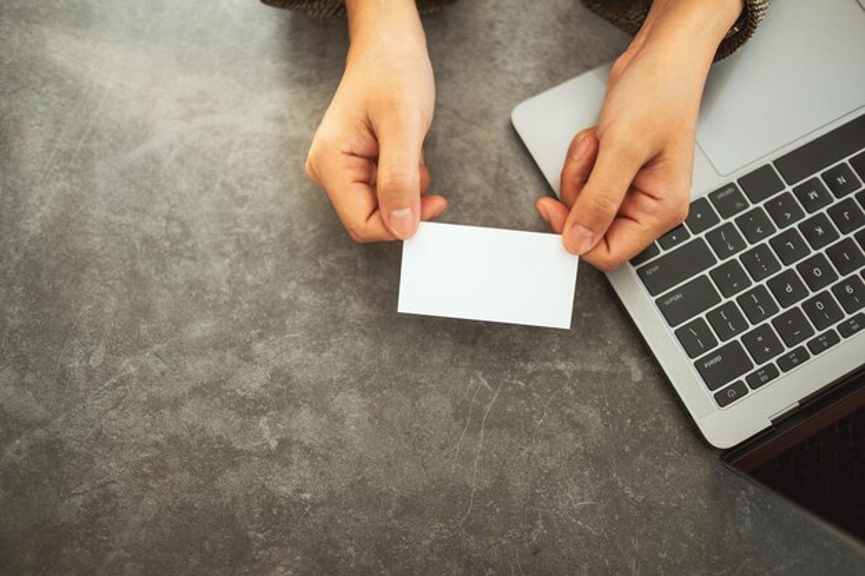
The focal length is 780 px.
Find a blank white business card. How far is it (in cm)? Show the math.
Pixel: (488, 275)
Edges: (402, 267), (575, 285)
Size in pixels = √((575 - 402)² + (285 - 267)²) = 174 px
True size ≈ 8.9 cm
Depth = focal length · true size / size in pixels = 780 · 8.9 / 174 = 39.9 cm
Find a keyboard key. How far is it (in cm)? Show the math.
Pixel: (676, 267)
Edges: (643, 282), (709, 250)
Size in pixels = √((709 - 643)² + (282 - 250)²) = 73 px
True size ≈ 3.8 cm
Depth = focal length · true size / size in pixels = 780 · 3.8 / 73 = 40.6 cm
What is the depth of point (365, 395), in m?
0.42
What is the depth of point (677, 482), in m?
0.42
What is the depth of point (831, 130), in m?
0.42
